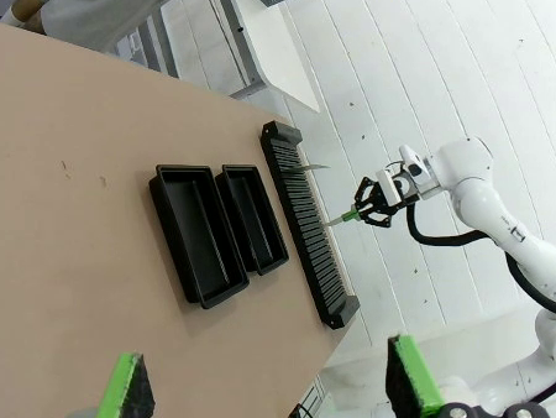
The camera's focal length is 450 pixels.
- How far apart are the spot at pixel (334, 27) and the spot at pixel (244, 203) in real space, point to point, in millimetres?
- 1691 mm
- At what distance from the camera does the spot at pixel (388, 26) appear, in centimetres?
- 206.2 cm
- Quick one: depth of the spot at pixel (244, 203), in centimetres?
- 78.5 cm
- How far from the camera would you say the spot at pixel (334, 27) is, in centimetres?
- 216.0 cm
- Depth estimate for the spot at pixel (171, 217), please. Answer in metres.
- 0.548 m
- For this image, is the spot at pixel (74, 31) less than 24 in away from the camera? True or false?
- False
